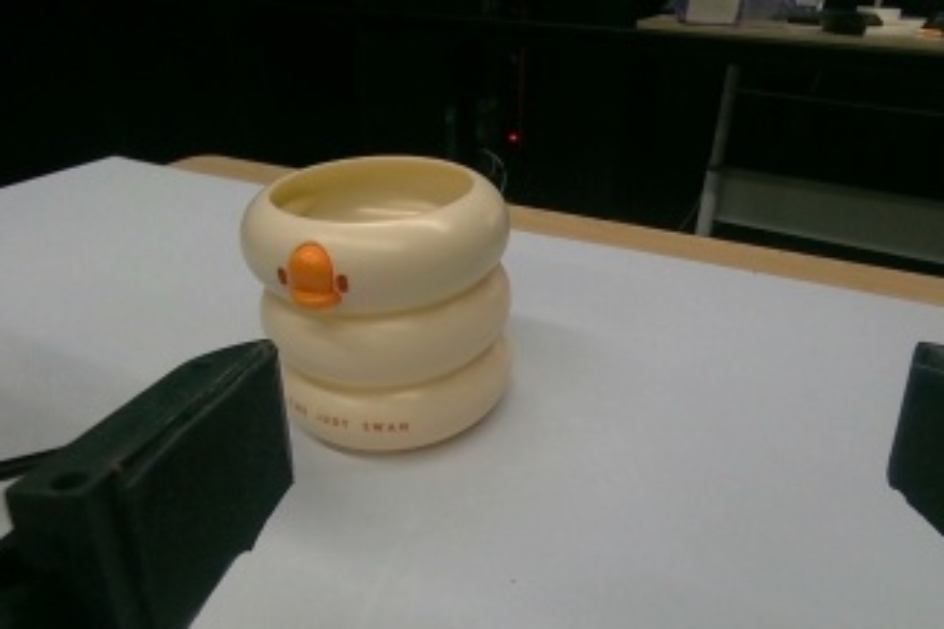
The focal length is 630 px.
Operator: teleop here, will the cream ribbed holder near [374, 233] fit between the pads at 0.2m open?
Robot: yes
